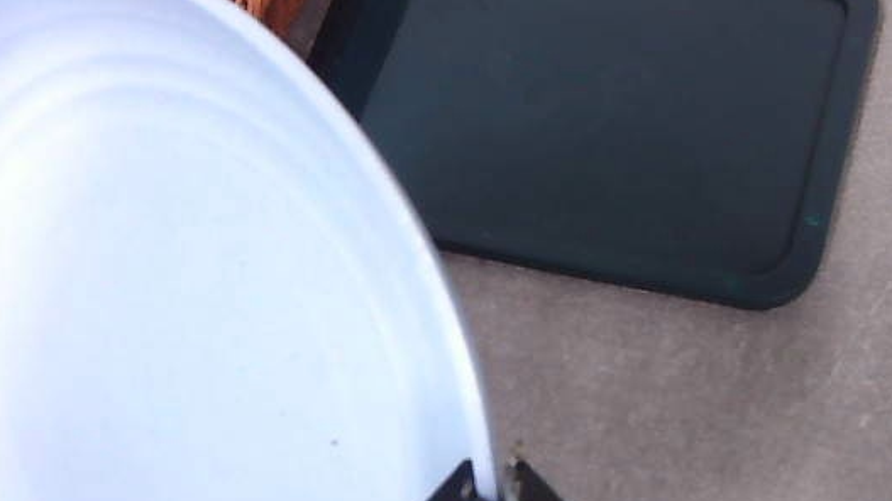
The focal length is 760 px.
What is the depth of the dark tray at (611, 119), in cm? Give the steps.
True size ~ 26.8 cm
Opposite edges: (315, 48), (845, 148)
Size in the image = sqrt((845 - 315)**2 + (148 - 48)**2) = 539 px
Distance from the camera = focal length * true size / size in the image = 760 * 26.8 / 539 = 37.8 cm
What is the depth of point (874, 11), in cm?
33.0
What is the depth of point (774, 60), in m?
0.34
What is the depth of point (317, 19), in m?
0.42
